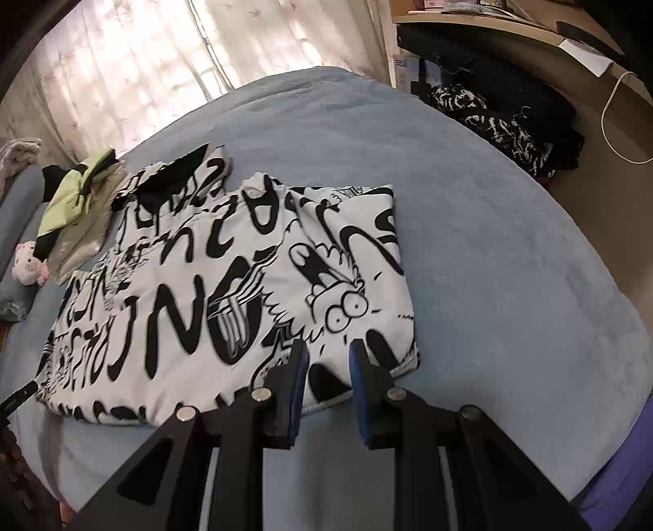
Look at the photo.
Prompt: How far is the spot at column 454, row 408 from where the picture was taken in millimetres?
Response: 136

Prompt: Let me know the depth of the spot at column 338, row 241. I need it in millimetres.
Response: 211

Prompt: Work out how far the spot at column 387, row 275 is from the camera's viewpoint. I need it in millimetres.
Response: 171

